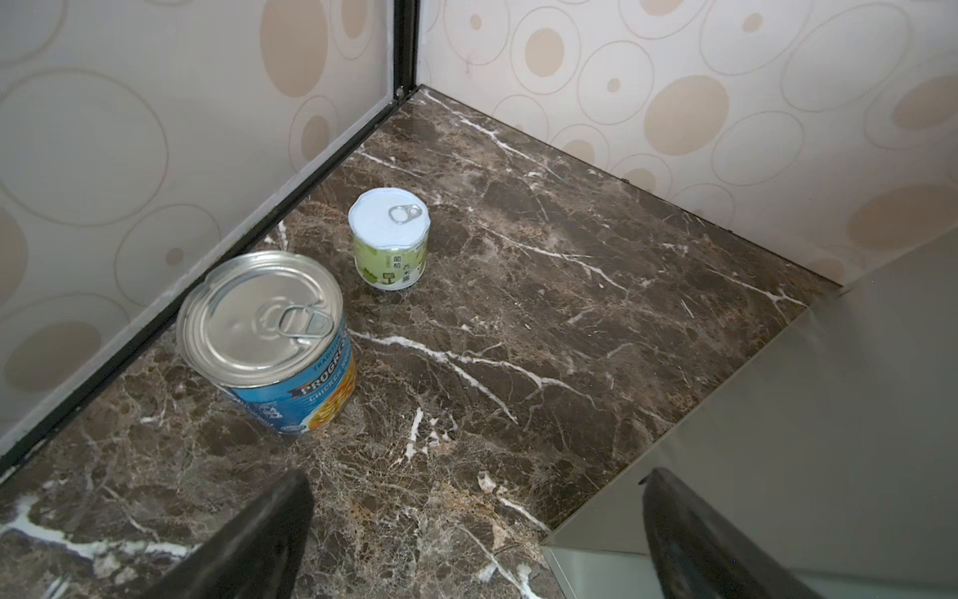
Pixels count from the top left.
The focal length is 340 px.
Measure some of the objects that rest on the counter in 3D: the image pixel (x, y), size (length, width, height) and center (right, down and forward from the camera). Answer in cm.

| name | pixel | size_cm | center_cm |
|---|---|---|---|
| blue soup can | [267, 328] | [8.8, 8.2, 11.1] | [-13.5, 3.9, 24.0] |
| small green can | [390, 226] | [7.8, 7.1, 6.1] | [-9.0, -5.1, 34.0] |

